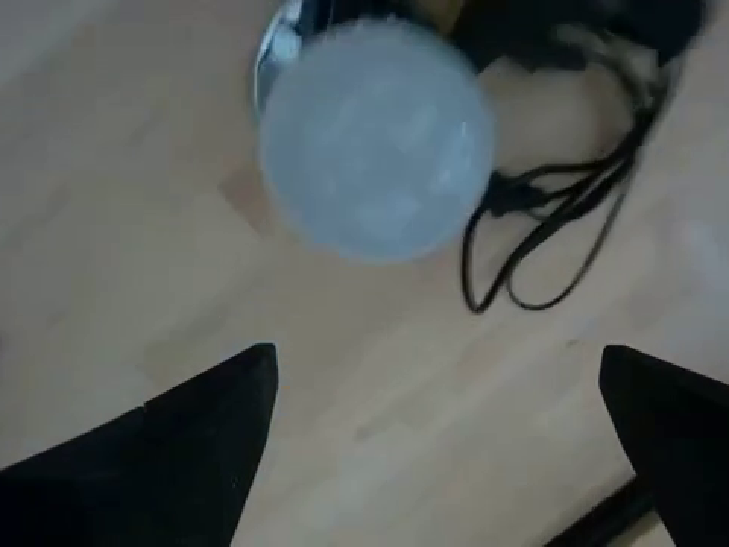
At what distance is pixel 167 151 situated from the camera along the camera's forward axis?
0.23 meters

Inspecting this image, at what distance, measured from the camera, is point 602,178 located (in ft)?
0.98

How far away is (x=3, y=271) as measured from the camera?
0.762 feet

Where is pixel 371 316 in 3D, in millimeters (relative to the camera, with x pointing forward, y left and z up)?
(290, -4, -25)

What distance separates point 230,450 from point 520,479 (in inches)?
13.42

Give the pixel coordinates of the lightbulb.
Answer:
(375, 137)

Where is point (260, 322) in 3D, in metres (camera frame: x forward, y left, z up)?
(0.274, 0.057, -0.027)

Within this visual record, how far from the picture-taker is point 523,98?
0.27 metres

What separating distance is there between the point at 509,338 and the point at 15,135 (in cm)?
28.5

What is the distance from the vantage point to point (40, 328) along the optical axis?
0.802 ft

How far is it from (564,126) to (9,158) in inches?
11.02

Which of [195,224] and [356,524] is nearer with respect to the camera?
[195,224]

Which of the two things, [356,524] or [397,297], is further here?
[356,524]

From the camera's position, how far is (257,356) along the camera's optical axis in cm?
10.0

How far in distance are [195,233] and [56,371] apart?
0.10m

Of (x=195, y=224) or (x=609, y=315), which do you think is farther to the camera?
(x=609, y=315)

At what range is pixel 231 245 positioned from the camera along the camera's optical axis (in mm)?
256

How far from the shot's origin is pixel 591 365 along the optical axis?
1.146 ft
